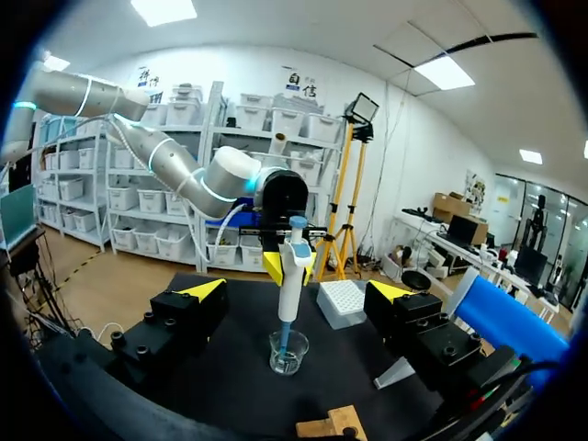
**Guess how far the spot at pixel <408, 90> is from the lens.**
209.1 centimetres

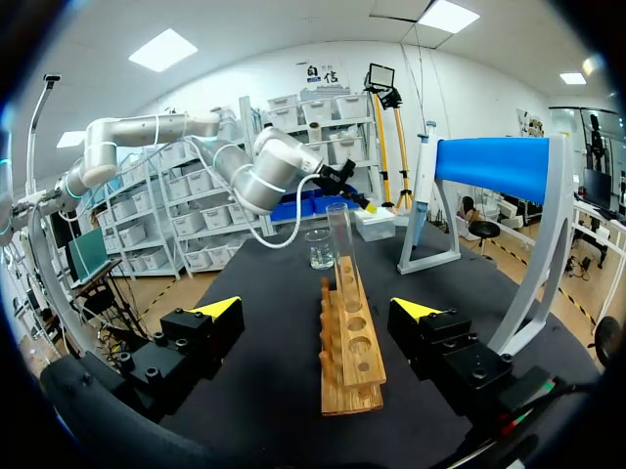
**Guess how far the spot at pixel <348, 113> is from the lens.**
166.6 centimetres

